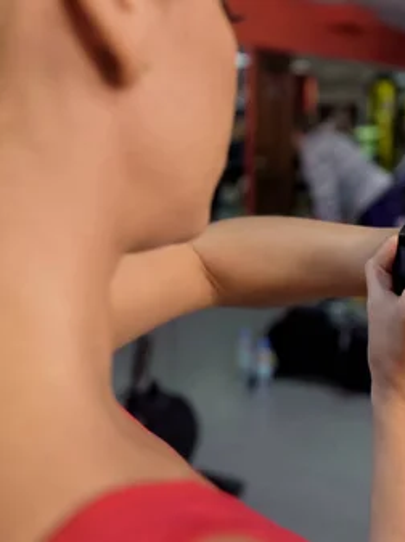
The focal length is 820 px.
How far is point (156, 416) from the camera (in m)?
2.34
